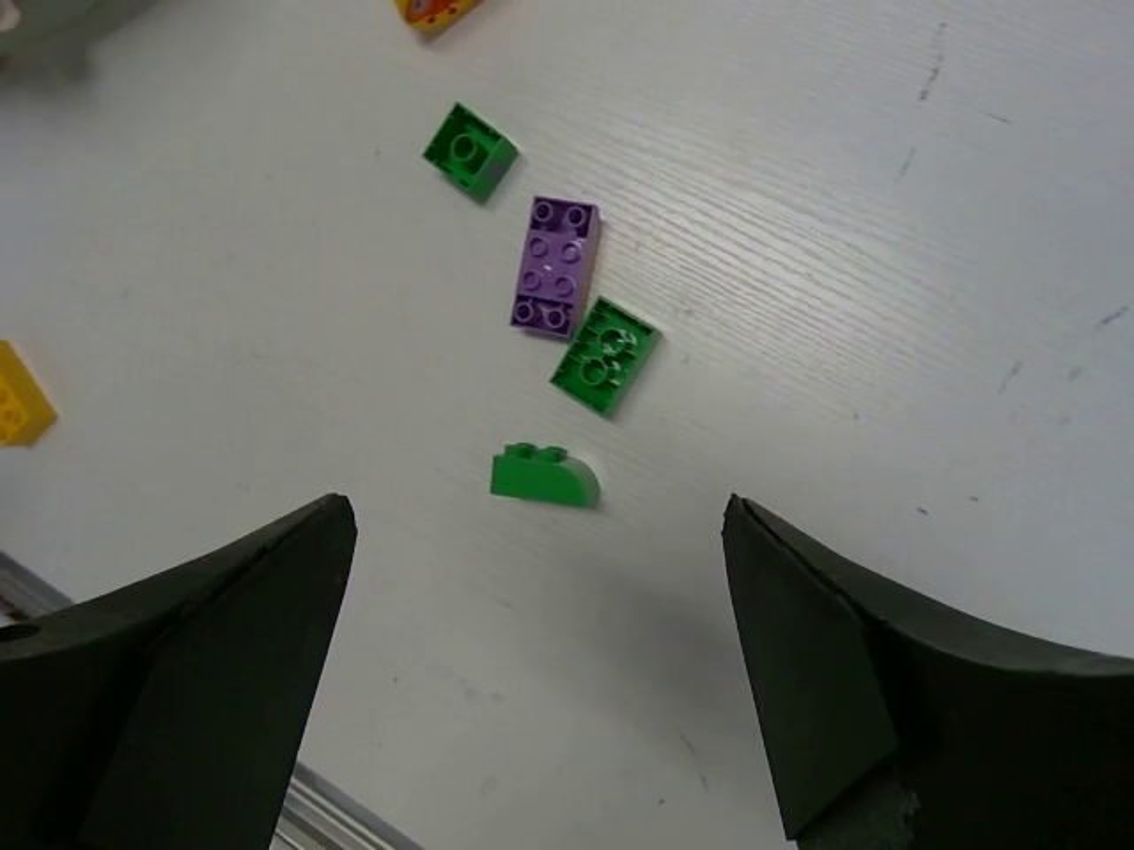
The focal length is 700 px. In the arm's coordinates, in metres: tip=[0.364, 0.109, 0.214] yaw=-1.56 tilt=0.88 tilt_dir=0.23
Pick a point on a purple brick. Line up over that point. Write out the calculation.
Purple brick: at (553, 266)
Going straight down, the gripper lands at: (662, 456)
Offset right in the image ≈ -0.049 m
Offset up in the image ≈ 0.091 m
Image right, in the arm's axes = (cos(yaw), sin(yaw)) = (cos(-1.56), sin(-1.56)) = (0.011, -1.000)
Image up, in the arm's axes = (-sin(yaw), cos(yaw)) = (1.000, 0.011)
Move = offset right × image right + offset up × image up = -0.049 × (0.011, -1.000) + 0.091 × (1.000, 0.011) = (0.090, 0.050) m
Target = tip + move = (0.364, 0.109) + (0.090, 0.050) = (0.454, 0.159) m
Distance to move = √(0.090² + 0.050²) = 0.103 m
Lined up before the move (within 0.02 m)? 0.103 ≥ 0.02, so no
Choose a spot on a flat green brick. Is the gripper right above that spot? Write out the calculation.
Flat green brick: at (605, 356)
Going straight down, the gripper lands at: (662, 456)
Offset right in the image ≈ -0.024 m
Offset up in the image ≈ 0.047 m
Image right, in the arm's axes = (cos(yaw), sin(yaw)) = (cos(-1.56), sin(-1.56)) = (0.011, -1.000)
Image up, in the arm's axes = (-sin(yaw), cos(yaw)) = (1.000, 0.011)
Move = offset right × image right + offset up × image up = -0.024 × (0.011, -1.000) + 0.047 × (1.000, 0.011) = (0.047, 0.025) m
Target = tip + move = (0.364, 0.109) + (0.047, 0.025) = (0.411, 0.134) m
Distance to move = √(0.047² + 0.025²) = 0.053 m
Lined up (within 0.02 m)? 0.053 ≥ 0.02, so no
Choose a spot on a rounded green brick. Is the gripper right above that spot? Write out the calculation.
Rounded green brick: at (546, 475)
Going straight down, the gripper lands at: (662, 456)
Offset right in the image ≈ -0.050 m
Offset up in the image ≈ -0.008 m
Image right, in the arm's axes = (cos(yaw), sin(yaw)) = (cos(-1.56), sin(-1.56)) = (0.011, -1.000)
Image up, in the arm's axes = (-sin(yaw), cos(yaw)) = (1.000, 0.011)
Move = offset right × image right + offset up × image up = -0.050 × (0.011, -1.000) + (-0.008) × (1.000, 0.011) = (-0.009, 0.050) m
Target = tip + move = (0.364, 0.109) + (-0.009, 0.050) = (0.355, 0.159) m
Distance to move = √((-0.009)² + 0.050²) = 0.051 m
Lined up (within 0.02 m)? 0.051 ≥ 0.02, so no
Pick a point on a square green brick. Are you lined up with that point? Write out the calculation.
Square green brick: at (470, 151)
Going straight down, the gripper lands at: (662, 456)
Offset right in the image ≈ -0.094 m
Offset up in the image ≈ 0.151 m
Image right, in the arm's axes = (cos(yaw), sin(yaw)) = (cos(-1.56), sin(-1.56)) = (0.011, -1.000)
Image up, in the arm's axes = (-sin(yaw), cos(yaw)) = (1.000, 0.011)
Move = offset right × image right + offset up × image up = -0.094 × (0.011, -1.000) + 0.151 × (1.000, 0.011) = (0.150, 0.096) m
Target = tip + move = (0.364, 0.109) + (0.150, 0.096) = (0.514, 0.205) m
Distance to move = √(0.150² + 0.096²) = 0.178 m
Lined up (within 0.02 m)? 0.178 ≥ 0.02, so no
